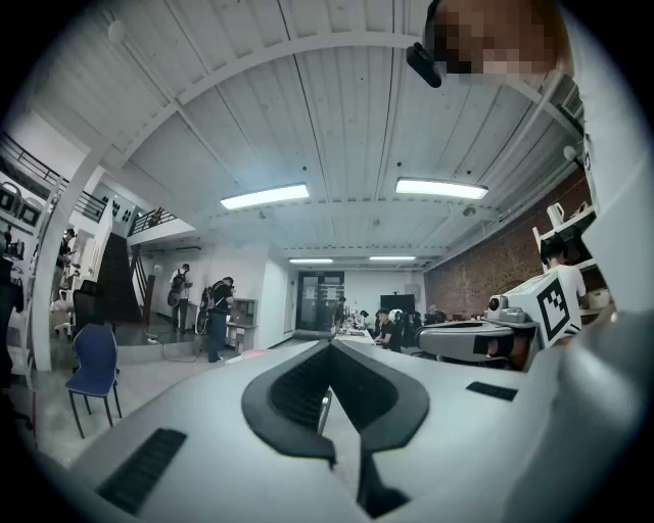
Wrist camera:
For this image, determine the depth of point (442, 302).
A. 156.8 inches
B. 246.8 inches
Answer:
A
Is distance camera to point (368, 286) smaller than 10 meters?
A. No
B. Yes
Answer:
B
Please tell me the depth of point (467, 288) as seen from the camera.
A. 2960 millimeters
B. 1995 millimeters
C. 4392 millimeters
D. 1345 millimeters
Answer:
A
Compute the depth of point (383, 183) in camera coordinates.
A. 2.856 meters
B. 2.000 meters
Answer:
B
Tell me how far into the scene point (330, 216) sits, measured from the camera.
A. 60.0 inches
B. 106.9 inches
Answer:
B
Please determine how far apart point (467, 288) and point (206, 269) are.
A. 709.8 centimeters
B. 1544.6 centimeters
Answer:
A
